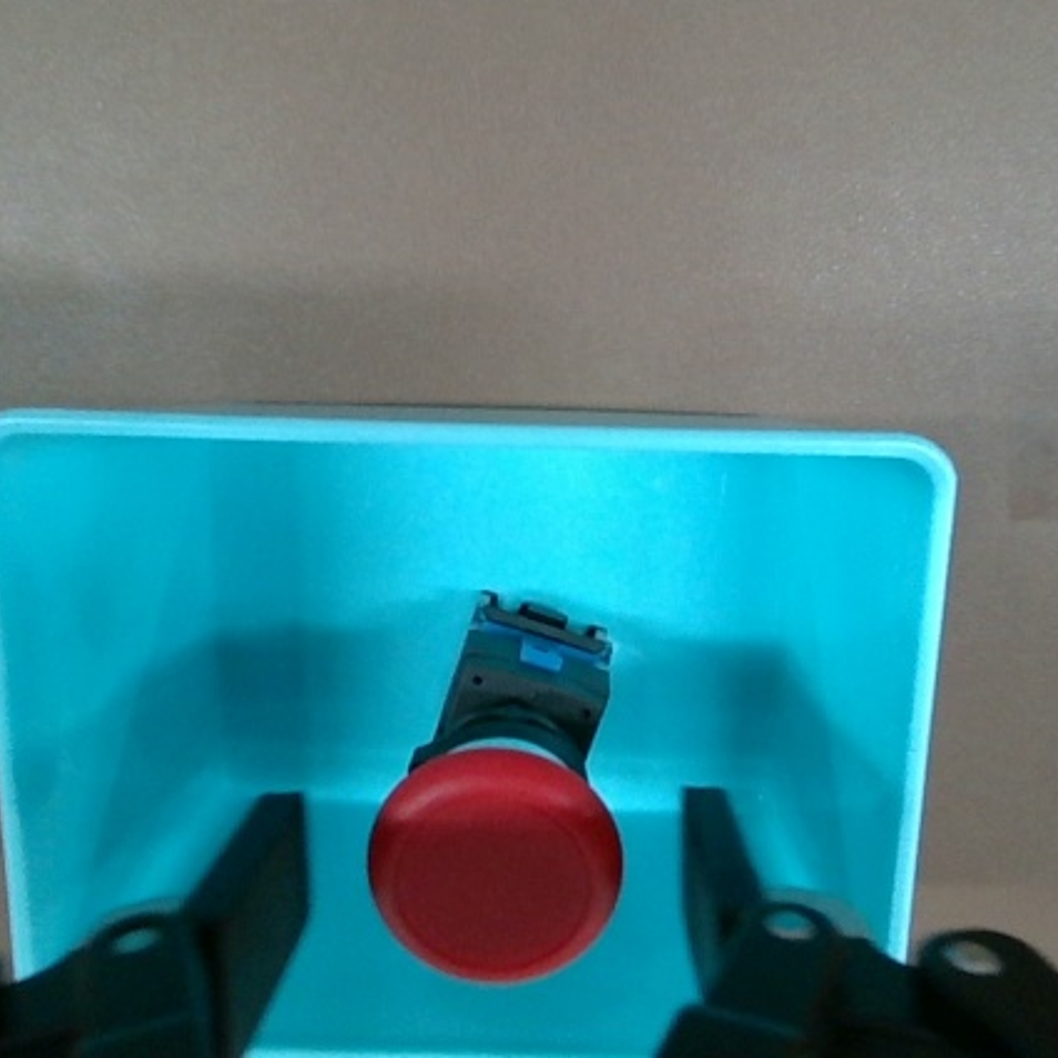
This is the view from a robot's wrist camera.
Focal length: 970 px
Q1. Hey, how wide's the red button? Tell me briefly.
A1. The red button measures 1.4 inches across.

